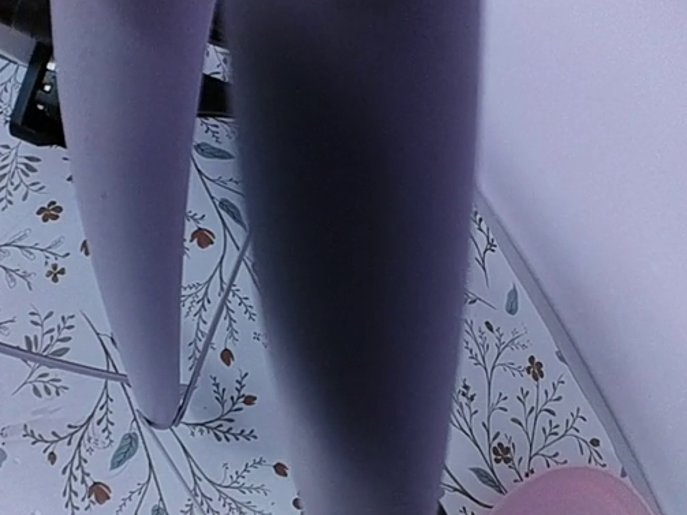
Tell me the distance from the viewpoint to the point at (654,394). (Unit: centimeters) Leave out the unit.
30.0

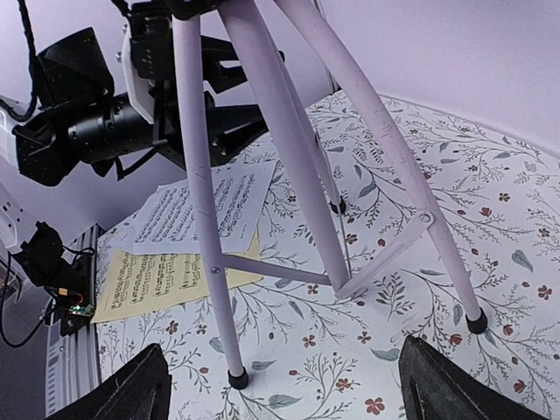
Tell me the distance from the viewpoint to the point at (203,228). (Unit: centimeters) Leave out the unit.
16.5

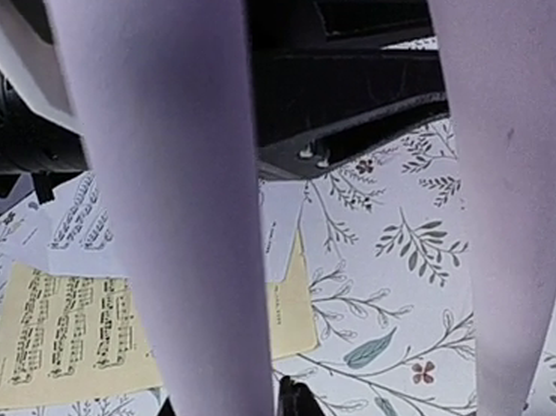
Tell me the distance from the viewpoint to the point at (260,364). (Unit: centimeters) Leave out the unit.
6.4

